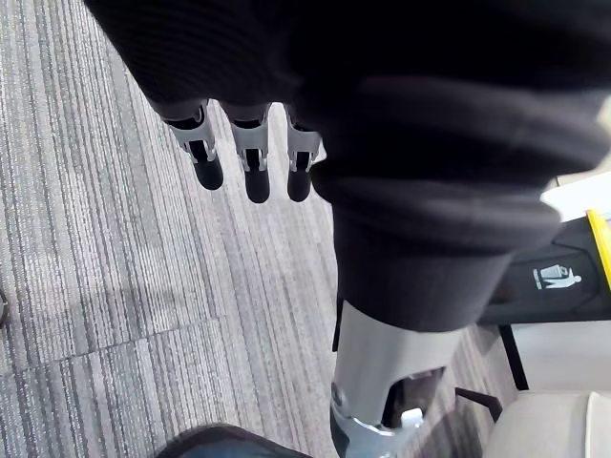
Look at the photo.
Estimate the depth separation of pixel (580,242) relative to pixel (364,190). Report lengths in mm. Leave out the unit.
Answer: 849
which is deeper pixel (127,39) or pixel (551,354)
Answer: pixel (551,354)
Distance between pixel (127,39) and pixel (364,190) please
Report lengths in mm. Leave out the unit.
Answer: 61
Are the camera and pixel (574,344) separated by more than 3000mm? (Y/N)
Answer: N.
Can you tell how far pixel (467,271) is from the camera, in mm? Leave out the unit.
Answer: 65
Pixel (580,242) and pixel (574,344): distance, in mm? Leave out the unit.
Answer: 572
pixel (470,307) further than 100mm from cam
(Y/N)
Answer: N.
